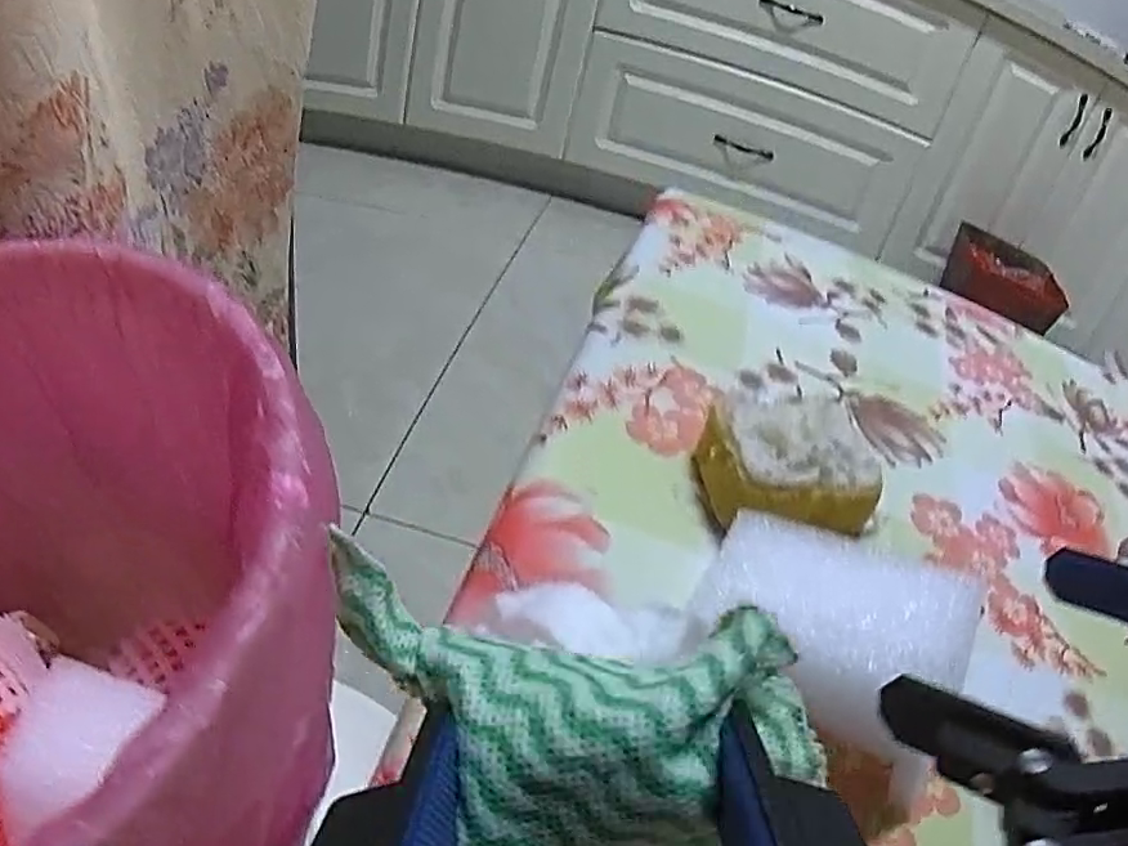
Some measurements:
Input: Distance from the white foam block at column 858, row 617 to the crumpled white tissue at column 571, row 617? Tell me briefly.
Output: About 8.3 cm apart.
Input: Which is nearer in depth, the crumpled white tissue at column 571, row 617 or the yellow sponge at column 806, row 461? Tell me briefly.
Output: The crumpled white tissue, it seems.
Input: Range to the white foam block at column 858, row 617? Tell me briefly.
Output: The camera is 21.7 cm from the white foam block at column 858, row 617.
